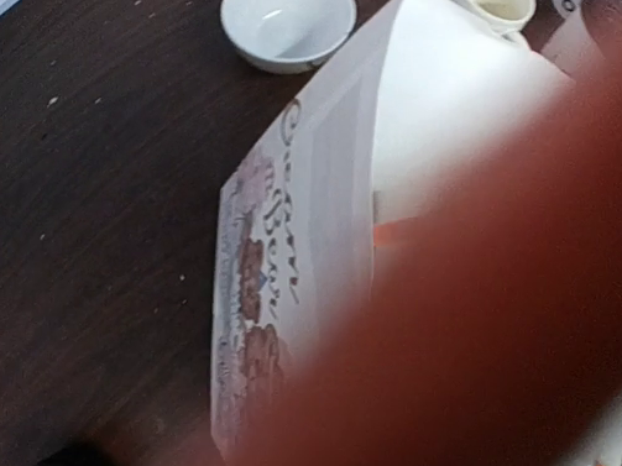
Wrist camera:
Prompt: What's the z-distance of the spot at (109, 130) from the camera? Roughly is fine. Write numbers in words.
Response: thirty-seven centimetres

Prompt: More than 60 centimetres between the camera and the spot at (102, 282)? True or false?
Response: false

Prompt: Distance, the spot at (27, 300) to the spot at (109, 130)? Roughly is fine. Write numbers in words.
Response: nineteen centimetres

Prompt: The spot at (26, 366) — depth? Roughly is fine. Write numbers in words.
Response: thirty-three centimetres

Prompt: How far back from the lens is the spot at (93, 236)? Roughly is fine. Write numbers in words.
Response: thirty-six centimetres

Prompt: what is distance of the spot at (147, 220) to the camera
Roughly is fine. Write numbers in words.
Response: thirty-six centimetres

